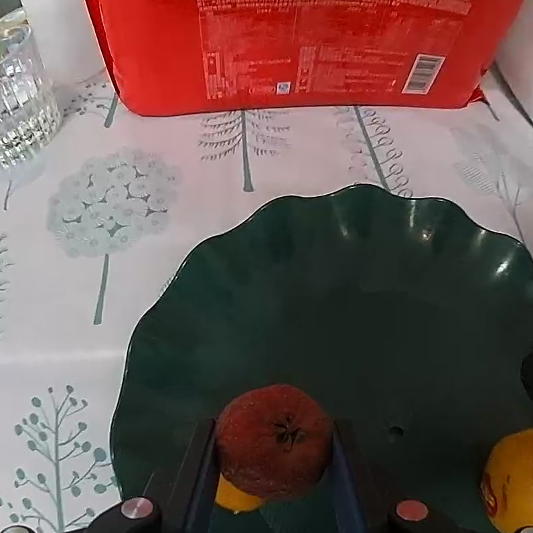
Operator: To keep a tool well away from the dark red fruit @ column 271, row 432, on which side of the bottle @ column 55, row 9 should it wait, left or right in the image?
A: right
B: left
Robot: B
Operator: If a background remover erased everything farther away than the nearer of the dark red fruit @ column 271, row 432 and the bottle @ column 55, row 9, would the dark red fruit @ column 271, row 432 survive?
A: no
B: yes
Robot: B
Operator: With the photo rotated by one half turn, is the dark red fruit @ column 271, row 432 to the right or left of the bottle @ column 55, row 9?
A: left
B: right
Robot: A
